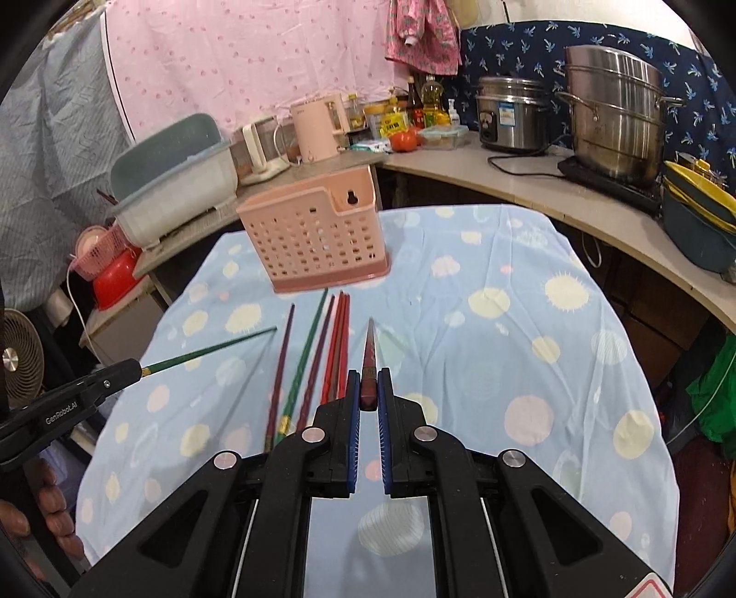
Input: camera to the point at <468, 251> distance pls
No need to be exact.
Output: 0.40 metres.
Input: Which is at a greater distance from the camera, the point at <310, 385> or the point at <332, 416>?
Output: The point at <310, 385>.
Input: Give the 3D distance separating the point at <506, 404> and the point at <438, 467>. No need to be exact.
Output: 0.20 metres.
Input: How far is the point at <310, 385> away from the point at <468, 251>? No need to be exact.
Output: 0.29 metres.
